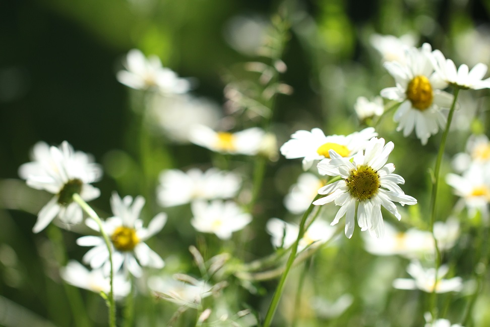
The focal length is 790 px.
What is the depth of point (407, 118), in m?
0.367
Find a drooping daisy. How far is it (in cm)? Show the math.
Position in the image: (363, 187)
Edge pixels: (359, 151), (370, 234)
Apparent size = sqrt((370 - 359)^2 + (234 - 151)^2) = 84 px
Real size: about 3.5 cm
Distance = focal length * real size / apparent size = 790 * 3.5 / 84 = 32.9 cm
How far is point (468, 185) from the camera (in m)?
0.441
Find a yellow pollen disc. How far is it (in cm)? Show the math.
Position in the image: (363, 182)
Edge pixels: (360, 200), (366, 165)
Apparent size = sqrt((366 - 360)^2 + (200 - 165)^2) = 36 px
Real size: about 1.5 cm
Distance = focal length * real size / apparent size = 790 * 1.5 / 36 = 32.9 cm
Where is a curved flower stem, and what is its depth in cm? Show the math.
Position in the image: (433, 201)
Edge pixels: (433, 318), (455, 88)
Apparent size = sqrt((455 - 433)^2 + (318 - 88)^2) = 231 px
Real size: about 10.4 cm
Distance = focal length * real size / apparent size = 790 * 10.4 / 231 = 35.6 cm
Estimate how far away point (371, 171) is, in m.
0.336
